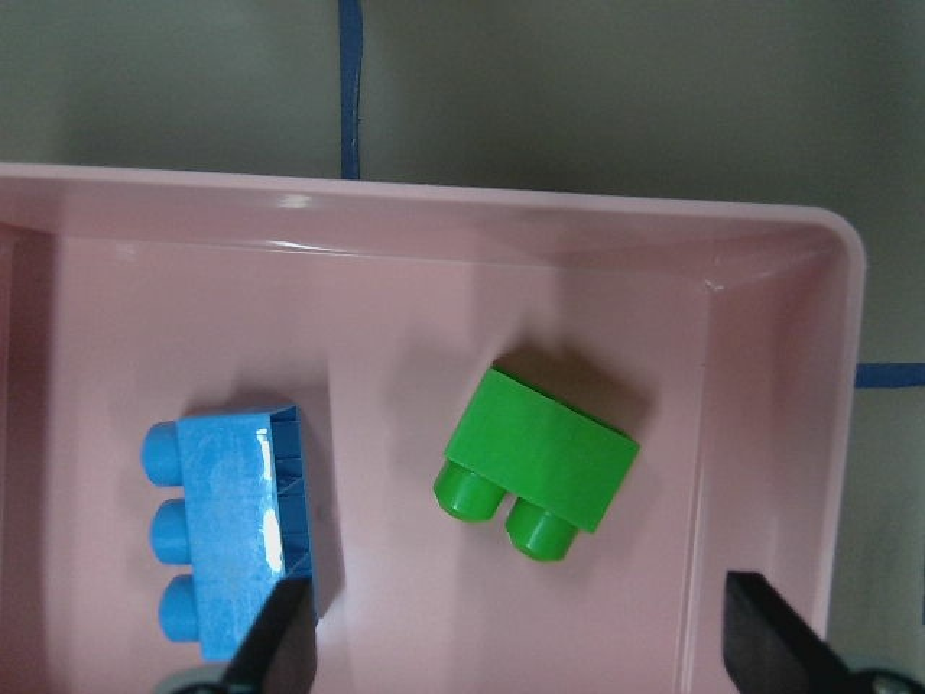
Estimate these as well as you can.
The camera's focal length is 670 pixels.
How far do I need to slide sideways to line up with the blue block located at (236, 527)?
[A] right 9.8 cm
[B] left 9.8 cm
[B]
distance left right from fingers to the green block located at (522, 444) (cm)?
Right 0.9 cm.
